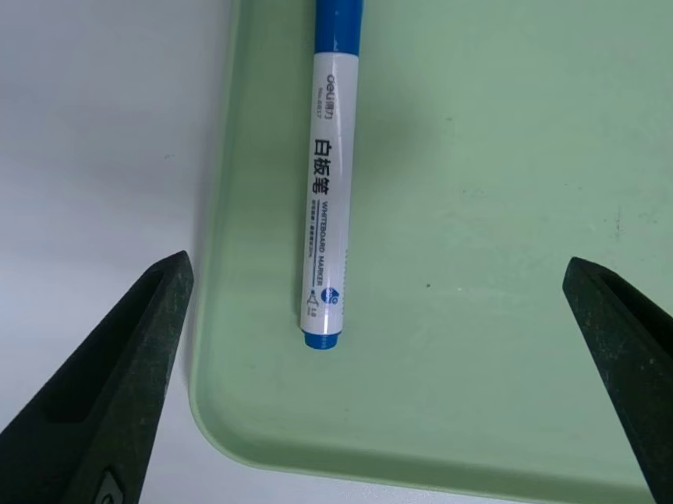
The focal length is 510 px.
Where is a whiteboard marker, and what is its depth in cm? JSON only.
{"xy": [340, 119], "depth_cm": 17.1}
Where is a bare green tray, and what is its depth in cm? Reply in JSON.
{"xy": [600, 131], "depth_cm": 19.2}
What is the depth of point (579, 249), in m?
0.203
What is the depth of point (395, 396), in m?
0.217
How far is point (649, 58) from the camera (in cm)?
18.6
